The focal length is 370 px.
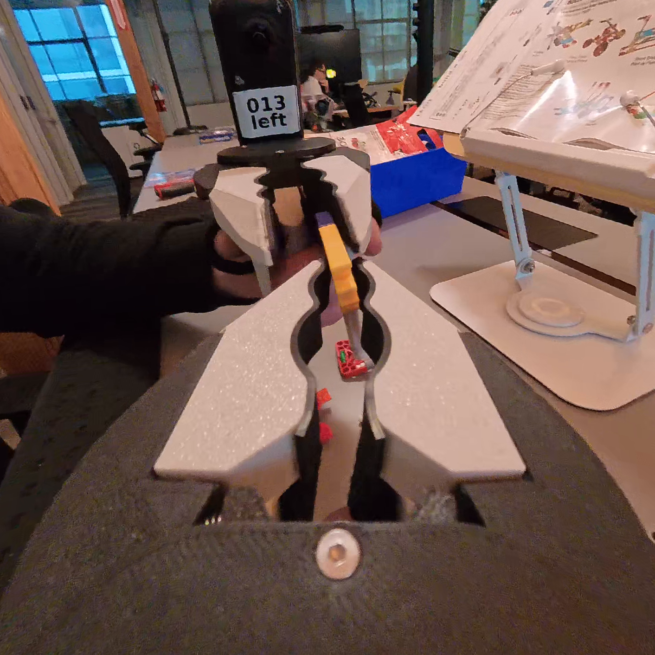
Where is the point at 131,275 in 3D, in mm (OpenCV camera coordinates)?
(-192, -54, 372)

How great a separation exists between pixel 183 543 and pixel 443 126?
46.9 centimetres

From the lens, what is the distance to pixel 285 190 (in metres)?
0.23

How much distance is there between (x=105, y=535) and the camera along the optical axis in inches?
2.33

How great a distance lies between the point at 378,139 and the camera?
2.605 ft

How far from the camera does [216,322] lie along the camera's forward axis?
44.4 centimetres

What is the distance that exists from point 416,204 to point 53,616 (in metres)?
0.73

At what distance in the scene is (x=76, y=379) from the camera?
359 mm

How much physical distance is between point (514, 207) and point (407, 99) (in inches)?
127.06

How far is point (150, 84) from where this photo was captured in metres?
4.15

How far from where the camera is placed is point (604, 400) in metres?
0.29

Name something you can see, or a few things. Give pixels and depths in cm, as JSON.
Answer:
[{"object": "open manual", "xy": [597, 20], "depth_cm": 28.3}]

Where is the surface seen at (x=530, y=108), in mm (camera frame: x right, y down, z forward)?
(177, -193, 302)

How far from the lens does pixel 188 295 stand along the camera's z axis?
38.2 centimetres

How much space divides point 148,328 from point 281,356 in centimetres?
38.6
